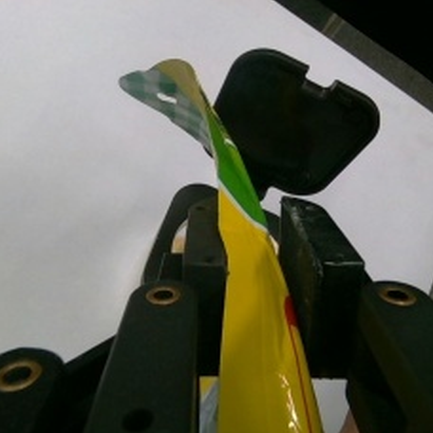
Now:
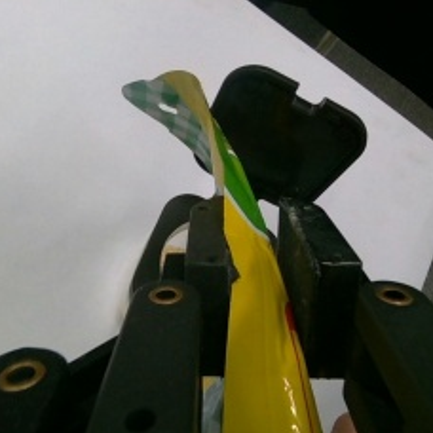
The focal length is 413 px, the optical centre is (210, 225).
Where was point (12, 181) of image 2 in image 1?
[20, 175]
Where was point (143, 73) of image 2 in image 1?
[144, 61]
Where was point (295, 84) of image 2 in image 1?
[305, 67]
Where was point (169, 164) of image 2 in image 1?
[177, 153]
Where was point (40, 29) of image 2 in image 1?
[43, 20]
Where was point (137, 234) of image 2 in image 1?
[147, 225]
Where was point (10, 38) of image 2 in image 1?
[13, 31]
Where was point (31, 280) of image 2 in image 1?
[42, 273]
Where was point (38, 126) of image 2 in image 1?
[44, 119]
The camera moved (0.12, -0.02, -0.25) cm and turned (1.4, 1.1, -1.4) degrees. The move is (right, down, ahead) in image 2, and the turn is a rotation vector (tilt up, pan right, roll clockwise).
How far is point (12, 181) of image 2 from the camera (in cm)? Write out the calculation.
Same point in image 1: (20, 175)
Lens distortion: small
Corrected for the turn = (20, 175) rotated by (-1.4, -1.1, 1.4) degrees = (12, 180)
Parallax in y = 180 - 181 = -1 px, too small to triangulate
Depth by eye ≈ 28.7 cm
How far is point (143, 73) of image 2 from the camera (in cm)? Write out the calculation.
Same point in image 1: (144, 61)
Lens distortion: small
Corrected for the turn = (144, 61) rotated by (-1.4, -1.1, 1.4) degrees = (140, 70)
Parallax in x = 140 - 143 = -3 px, too small to triangulate
Depth by eye ≈ 35.7 cm
